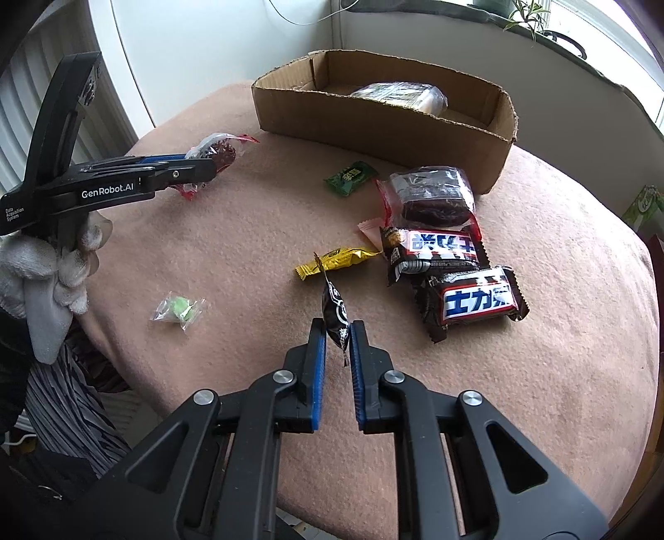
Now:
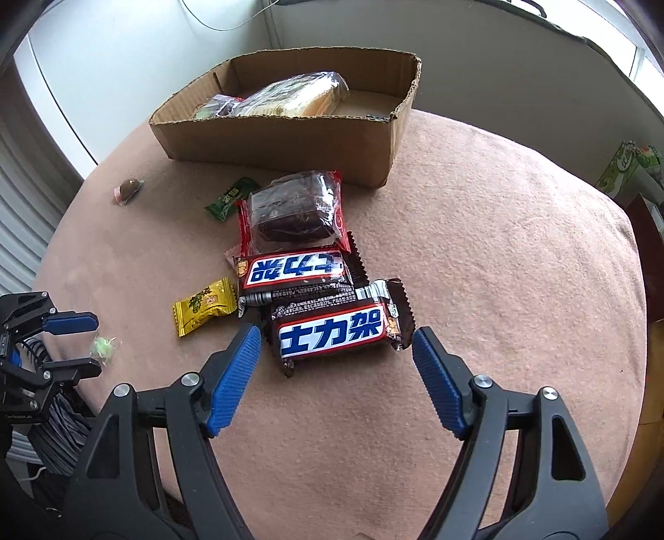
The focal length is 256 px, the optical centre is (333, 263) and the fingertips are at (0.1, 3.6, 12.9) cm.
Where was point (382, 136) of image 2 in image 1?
[502, 155]
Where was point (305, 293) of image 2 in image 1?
[454, 267]
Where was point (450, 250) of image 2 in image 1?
[536, 252]
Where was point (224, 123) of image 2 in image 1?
[360, 105]
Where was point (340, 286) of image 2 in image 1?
[475, 265]
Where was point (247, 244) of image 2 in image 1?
[390, 219]
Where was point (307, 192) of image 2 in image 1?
[454, 183]
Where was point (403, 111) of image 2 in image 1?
[514, 136]
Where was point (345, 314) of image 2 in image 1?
[489, 285]
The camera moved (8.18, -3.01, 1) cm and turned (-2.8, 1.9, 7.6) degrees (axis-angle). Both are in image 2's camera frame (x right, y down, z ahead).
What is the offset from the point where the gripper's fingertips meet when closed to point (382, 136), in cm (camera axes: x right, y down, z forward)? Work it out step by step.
Match in image 1: (502, 155)
Lens distortion: too large to triangulate
Depth by eye: about 14.1 cm
Right of the camera: about 3.0 cm
Down from the camera: about -7.7 cm
Offset = (right, down, depth) - fingertips = (3.0, -7.7, 14.1) - (0.1, 3.6, 12.9) = (2.9, -11.3, 1.2) cm
Between the fingers? no
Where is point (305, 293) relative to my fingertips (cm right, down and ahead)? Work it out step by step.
Match in image 1: (454, 267)
Lens distortion: small
With the camera's turn undone = (454, 267) rotated by (2.8, -1.9, -7.6) degrees = (443, 239)
Shift in x = 443 - 305 = 138 px
Pixels from centre = 443 - 333 = 110 px
Depth = (focal length * move right - pixels from centre * move ahead) / shift = (256 * 8.18 - 110 * 1) / 138 = (2094.08 - 110) / 138 = 1984.08 / 138 = 14.4 cm
Right of the camera = (x - centre x) * depth / focal length = (305 - 333) * 14.4 / 256 = -1.6 cm
Down from the camera = (y - centre y) * depth / focal length = (293 - 263) * 14.4 / 256 = 1.7 cm
Offset = (right, down, depth) - fingertips = (-1.6, 1.7, 14.4) - (0.1, 3.6, 12.9) = (-1.7, -1.9, 1.5) cm
Between the fingers? no
